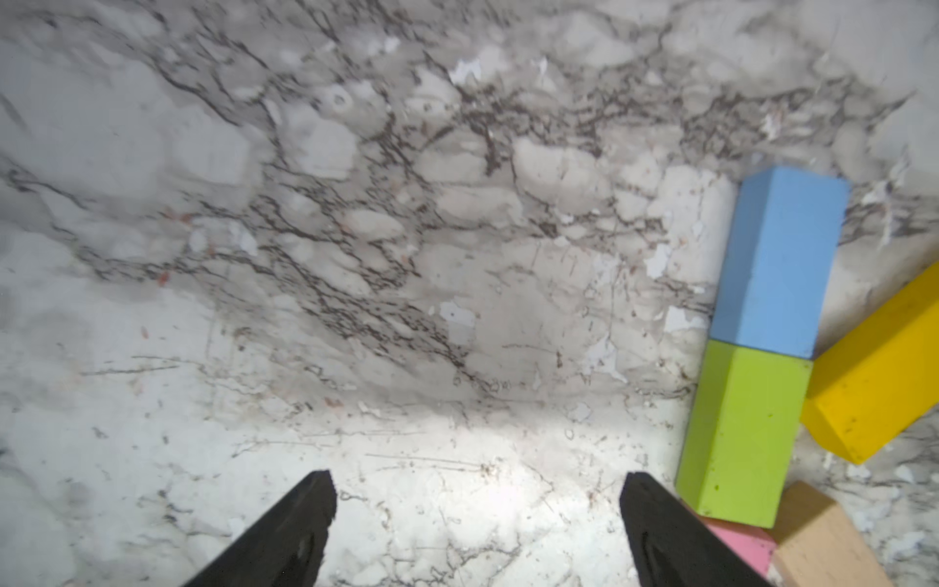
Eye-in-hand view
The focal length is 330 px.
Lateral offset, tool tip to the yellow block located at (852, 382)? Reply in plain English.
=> Roughly 138 millimeters to the right for the yellow block located at (852, 382).
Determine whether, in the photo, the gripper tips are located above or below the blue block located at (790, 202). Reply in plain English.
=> In the photo, the gripper tips are below the blue block located at (790, 202).
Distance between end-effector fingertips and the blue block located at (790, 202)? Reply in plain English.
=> It measures 141 millimeters.
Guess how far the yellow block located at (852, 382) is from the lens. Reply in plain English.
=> Somewhere near 120 millimeters.
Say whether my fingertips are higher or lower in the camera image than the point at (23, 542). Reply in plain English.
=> The fingertips are higher in the camera image.
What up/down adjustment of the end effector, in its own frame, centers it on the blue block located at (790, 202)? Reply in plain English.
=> In the tool frame, the vertical correction needed to align with the blue block located at (790, 202) is 64 millimeters up.
